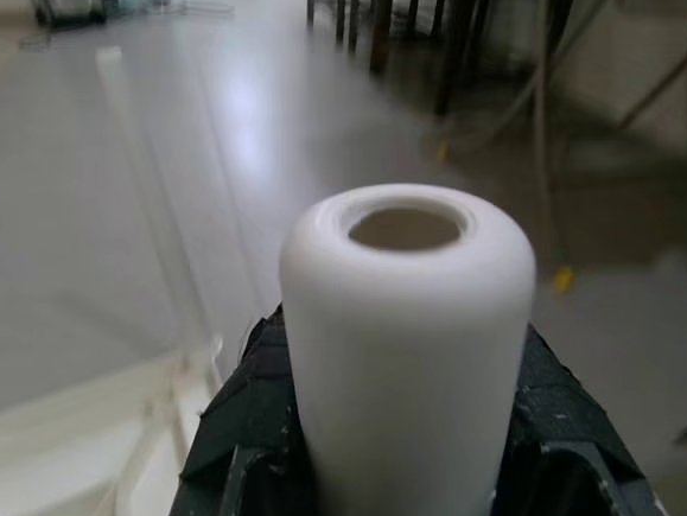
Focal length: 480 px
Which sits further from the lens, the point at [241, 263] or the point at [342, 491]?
As for the point at [342, 491] and the point at [241, 263], the farther away is the point at [241, 263].
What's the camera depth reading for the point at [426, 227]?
The point at [426, 227] lies at roughly 2.7 inches from the camera.
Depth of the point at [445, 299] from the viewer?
The point at [445, 299] is at a depth of 2.4 inches.
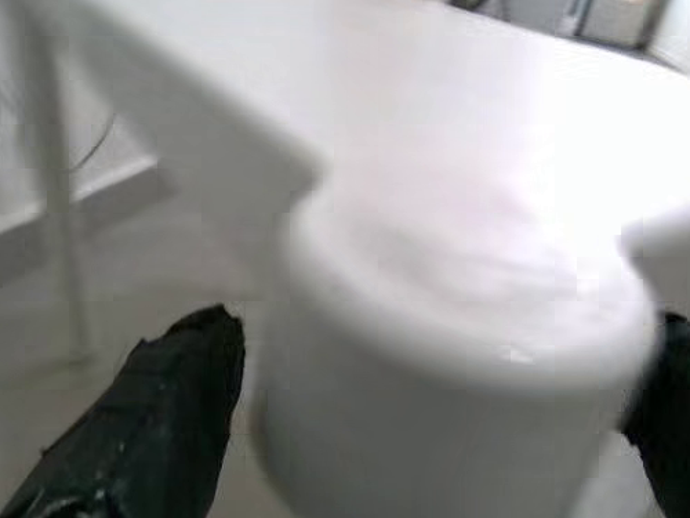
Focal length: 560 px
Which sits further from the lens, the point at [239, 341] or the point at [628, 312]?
As for the point at [628, 312] and the point at [239, 341], the farther away is the point at [239, 341].
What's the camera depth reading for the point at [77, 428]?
The point at [77, 428] lies at roughly 2.5 inches from the camera.
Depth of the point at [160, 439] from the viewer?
The point at [160, 439] is at a depth of 2.7 inches.
